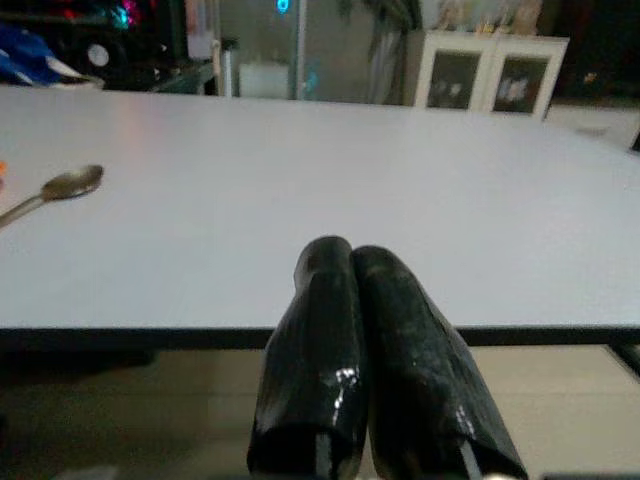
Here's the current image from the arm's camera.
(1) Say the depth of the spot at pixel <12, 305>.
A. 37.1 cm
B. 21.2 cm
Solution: B. 21.2 cm
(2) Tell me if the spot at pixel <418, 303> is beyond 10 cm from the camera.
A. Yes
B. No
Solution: B. No
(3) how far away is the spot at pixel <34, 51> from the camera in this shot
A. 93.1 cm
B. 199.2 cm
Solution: A. 93.1 cm
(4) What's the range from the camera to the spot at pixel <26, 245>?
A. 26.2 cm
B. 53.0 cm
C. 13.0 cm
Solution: A. 26.2 cm
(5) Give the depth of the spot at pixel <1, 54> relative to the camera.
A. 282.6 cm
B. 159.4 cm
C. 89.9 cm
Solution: C. 89.9 cm
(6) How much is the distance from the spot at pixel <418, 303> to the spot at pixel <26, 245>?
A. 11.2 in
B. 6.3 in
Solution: A. 11.2 in
